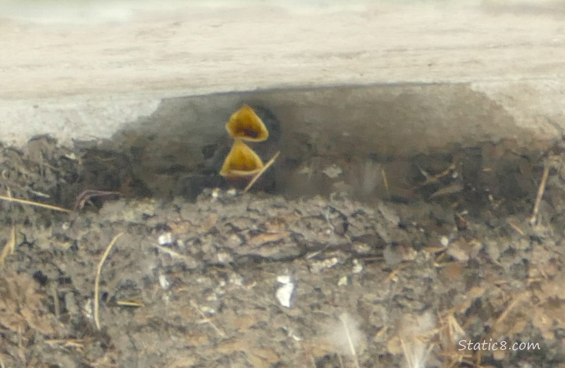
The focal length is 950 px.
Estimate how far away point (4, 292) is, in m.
0.320
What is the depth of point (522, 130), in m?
0.329
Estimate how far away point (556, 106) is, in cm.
32.7
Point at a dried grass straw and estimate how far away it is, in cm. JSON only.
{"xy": [98, 280], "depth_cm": 31.5}
